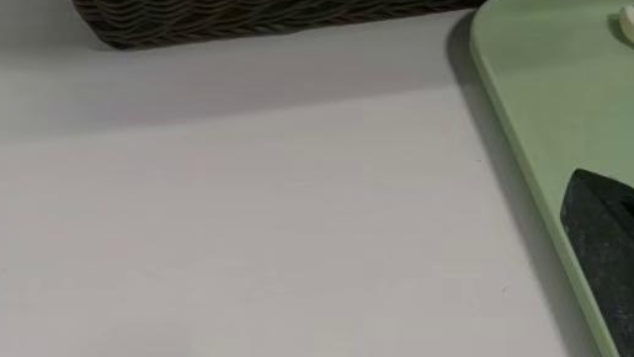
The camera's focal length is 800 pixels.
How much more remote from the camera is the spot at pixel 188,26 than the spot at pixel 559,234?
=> 2.2 inches.
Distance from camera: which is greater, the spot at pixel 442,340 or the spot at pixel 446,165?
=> The spot at pixel 446,165.
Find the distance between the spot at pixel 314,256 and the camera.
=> 12.4 inches.
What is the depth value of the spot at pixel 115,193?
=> 12.8 inches.
